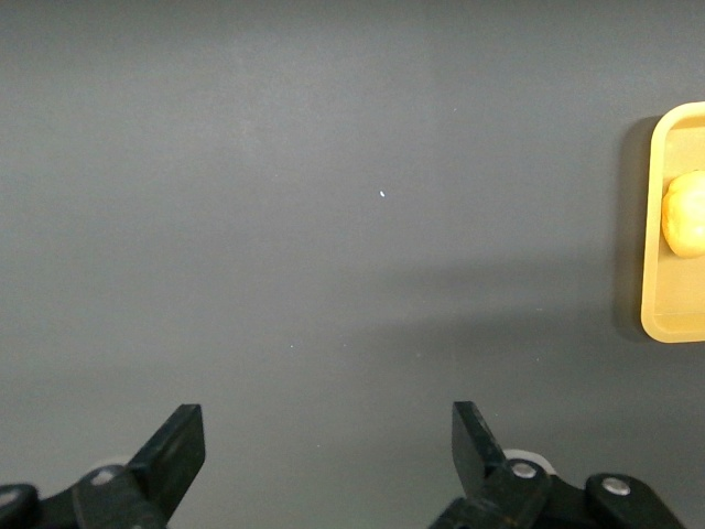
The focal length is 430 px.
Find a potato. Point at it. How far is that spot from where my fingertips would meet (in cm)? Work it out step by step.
Where the fingertips would meet: pixel (329, 430), depth ≈ 16.4 cm
Potato: pixel (685, 215), depth ≈ 44.4 cm
Forward = object depth - fingertip depth = 44.4 - 16.4 = 28.0 cm
Right of the fingertips ≈ 35.6 cm
Down from the fingertips ≈ -11.9 cm
Total distance = √(forward² + right² + down²) = √(28.0² + 35.6² + (-11.9)²) = 46.8 cm
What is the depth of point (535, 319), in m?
0.514
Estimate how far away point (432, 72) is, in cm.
45.9
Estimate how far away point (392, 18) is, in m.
0.449
